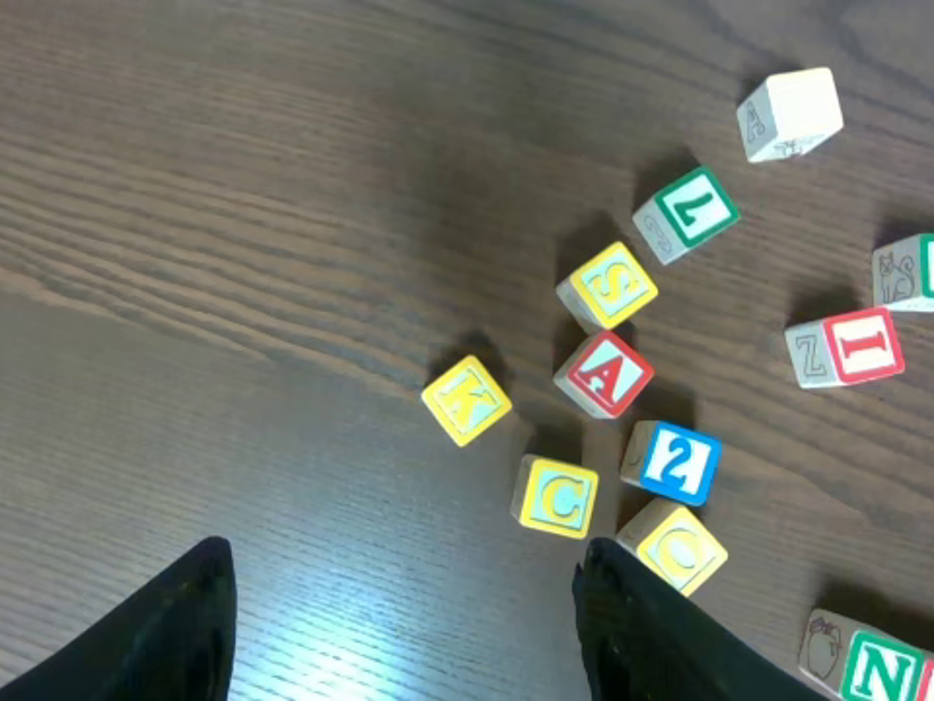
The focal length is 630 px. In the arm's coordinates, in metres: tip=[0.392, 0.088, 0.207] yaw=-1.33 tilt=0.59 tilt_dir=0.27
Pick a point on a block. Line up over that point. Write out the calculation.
Block: at (790, 117)
Going straight down, the gripper lands at: (404, 478)
Offset right in the image ≈ 0.176 m
Offset up in the image ≈ 0.166 m
Image right, in the arm's axes = (cos(yaw), sin(yaw)) = (cos(-1.33), sin(-1.33)) = (0.238, -0.971)
Image up, in the arm's axes = (-sin(yaw), cos(yaw)) = (0.971, 0.238)
Move = offset right × image right + offset up × image up = 0.176 × (0.238, -0.971) + 0.166 × (0.971, 0.238) = (0.203, -0.131) m
Goal = tip + move = (0.392, 0.088) + (0.203, -0.131) = (0.595, -0.043) m
Distance to move = √(0.203² + (-0.131)²) = 0.242 m
Lined up already (within 0.02 m)? 0.242 ≥ 0.02, so no
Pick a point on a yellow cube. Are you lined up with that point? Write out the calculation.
Yellow cube: at (664, 536)
Going straight down, the gripper lands at: (404, 478)
Offset right in the image ≈ 0.112 m
Offset up in the image ≈ -0.021 m
Image right, in the arm's axes = (cos(yaw), sin(yaw)) = (cos(-1.33), sin(-1.33)) = (0.238, -0.971)
Image up, in the arm's axes = (-sin(yaw), cos(yaw)) = (0.971, 0.238)
Move = offset right × image right + offset up × image up = 0.112 × (0.238, -0.971) + (-0.021) × (0.971, 0.238) = (0.006, -0.114) m
Goal = tip + move = (0.392, 0.088) + (0.006, -0.114) = (0.398, -0.026) m
Distance to move = √(0.006² + (-0.114)²) = 0.114 m
Lined up (within 0.02 m)? 0.114 ≥ 0.02, so no
